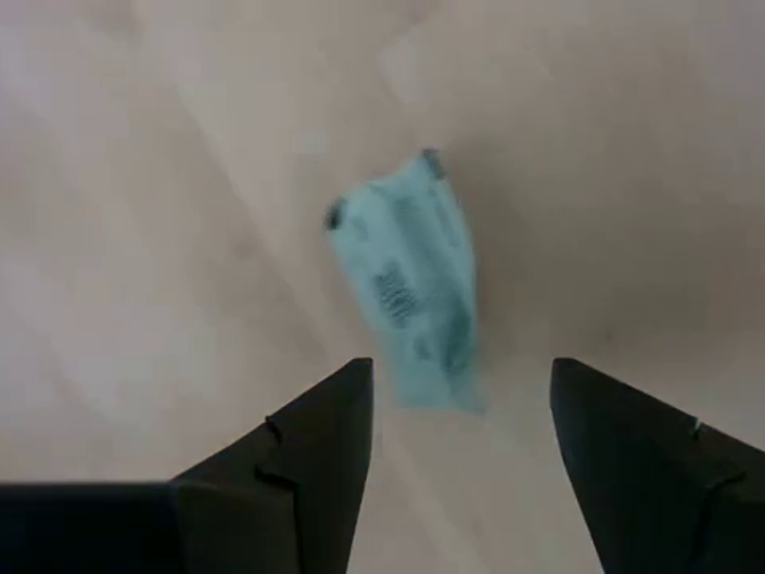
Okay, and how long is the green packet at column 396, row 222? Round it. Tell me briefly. Lengthwise, the green packet at column 396, row 222 comes in at around 6 centimetres.
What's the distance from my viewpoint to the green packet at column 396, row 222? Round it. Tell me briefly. The z-distance from the camera to the green packet at column 396, row 222 is 12 centimetres.
